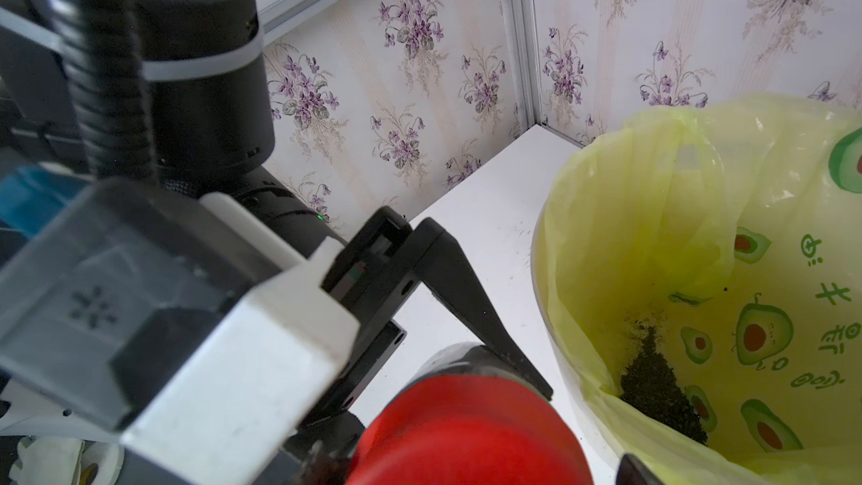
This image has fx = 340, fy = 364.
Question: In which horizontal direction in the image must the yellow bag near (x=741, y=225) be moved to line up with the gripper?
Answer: left

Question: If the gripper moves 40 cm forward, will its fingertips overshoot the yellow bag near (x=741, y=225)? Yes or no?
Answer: yes

